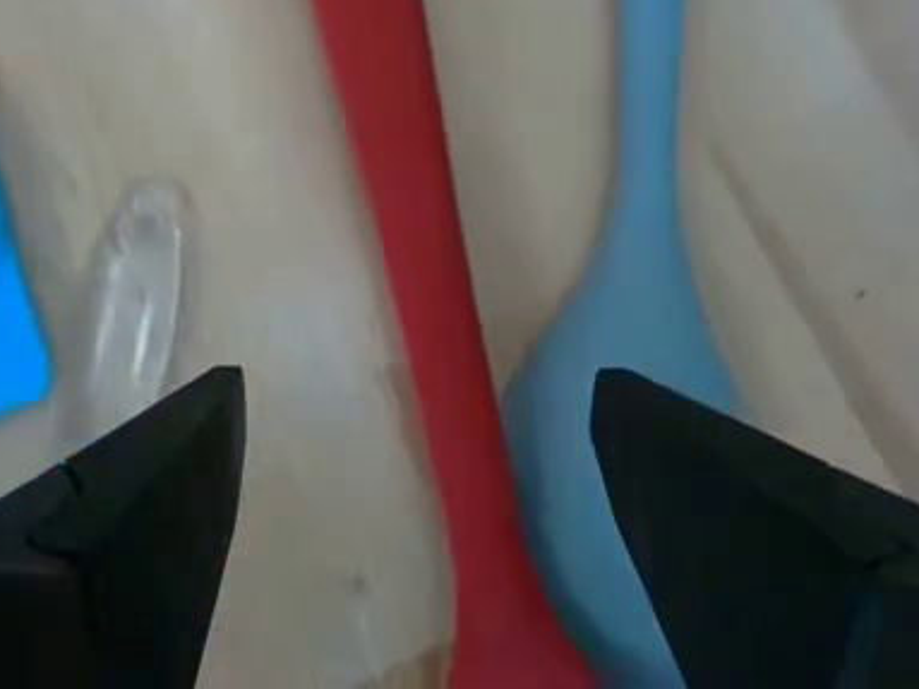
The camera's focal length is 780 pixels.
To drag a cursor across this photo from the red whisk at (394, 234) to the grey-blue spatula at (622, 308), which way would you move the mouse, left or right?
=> right
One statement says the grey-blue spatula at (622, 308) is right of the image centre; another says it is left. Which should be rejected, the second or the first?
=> the second
